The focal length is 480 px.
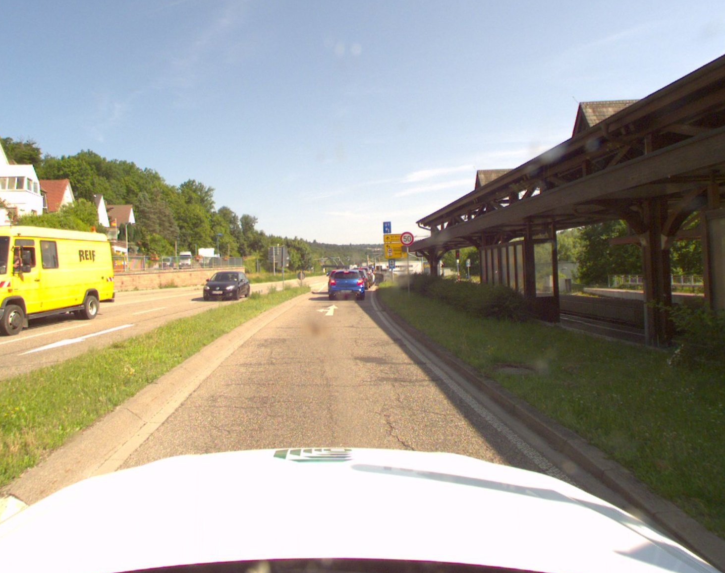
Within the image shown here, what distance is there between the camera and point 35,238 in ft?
37.8

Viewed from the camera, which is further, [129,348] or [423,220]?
[423,220]

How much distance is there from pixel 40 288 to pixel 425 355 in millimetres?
10147

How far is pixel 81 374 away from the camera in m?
5.52

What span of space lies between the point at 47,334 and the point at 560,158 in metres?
15.3

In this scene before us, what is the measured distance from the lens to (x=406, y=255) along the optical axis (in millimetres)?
36963

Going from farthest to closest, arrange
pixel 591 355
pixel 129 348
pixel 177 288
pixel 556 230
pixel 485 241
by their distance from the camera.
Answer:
pixel 177 288
pixel 485 241
pixel 556 230
pixel 591 355
pixel 129 348

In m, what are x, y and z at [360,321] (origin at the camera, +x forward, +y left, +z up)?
(13.45, 0.16, -0.96)

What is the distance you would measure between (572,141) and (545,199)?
2.13 meters

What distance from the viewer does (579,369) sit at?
6.72 meters

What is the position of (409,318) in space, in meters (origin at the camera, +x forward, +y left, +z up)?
(12.53, -1.10, -0.78)

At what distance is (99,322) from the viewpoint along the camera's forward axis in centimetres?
1287

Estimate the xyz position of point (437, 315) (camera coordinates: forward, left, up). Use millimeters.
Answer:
(13383, -1926, -750)

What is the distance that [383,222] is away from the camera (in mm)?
36602

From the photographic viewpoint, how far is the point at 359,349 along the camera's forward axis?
8.82 m

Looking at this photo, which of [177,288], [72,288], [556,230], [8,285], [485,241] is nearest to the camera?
[8,285]

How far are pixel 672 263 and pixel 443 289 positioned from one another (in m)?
7.12

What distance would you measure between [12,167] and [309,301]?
35.3m

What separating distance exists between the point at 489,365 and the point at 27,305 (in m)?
11.1

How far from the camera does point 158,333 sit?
888cm

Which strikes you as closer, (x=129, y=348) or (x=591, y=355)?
(x=129, y=348)

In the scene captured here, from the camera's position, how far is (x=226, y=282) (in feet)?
76.0

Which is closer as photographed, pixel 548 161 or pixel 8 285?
pixel 8 285
